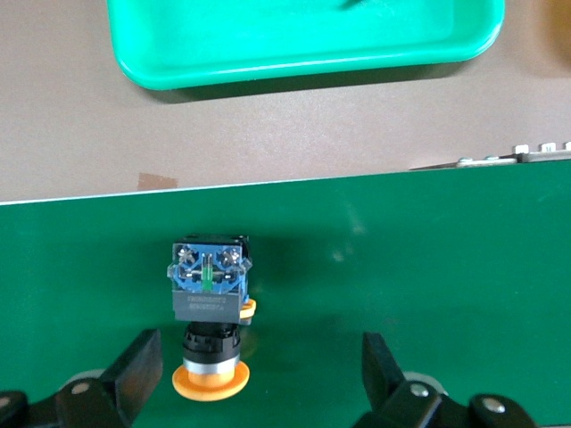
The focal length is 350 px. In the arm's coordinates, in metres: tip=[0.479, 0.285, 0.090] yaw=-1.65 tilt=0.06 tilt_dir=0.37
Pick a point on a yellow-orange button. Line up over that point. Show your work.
Yellow-orange button: at (211, 325)
Spot straight below the gripper: (268, 321)
Error right in the image ≈ -0.025 m
Error up in the image ≈ 0.010 m
Image right, in the arm's axes = (cos(yaw), sin(yaw)) = (cos(-1.65), sin(-1.65)) = (-0.079, -0.997)
Image up, in the arm's axes = (-sin(yaw), cos(yaw)) = (0.997, -0.079)
Move = error right × image right + error up × image up = -0.025 × (-0.079, -0.997) + 0.010 × (0.997, -0.079) = (0.012, 0.024) m
Goal = tip + move = (0.479, 0.285) + (0.012, 0.024) = (0.491, 0.309) m
Distance to move = √(0.012² + 0.024²) = 0.027 m
Lined up before moving (within 0.02 m)? 0.027 ≥ 0.02, so no
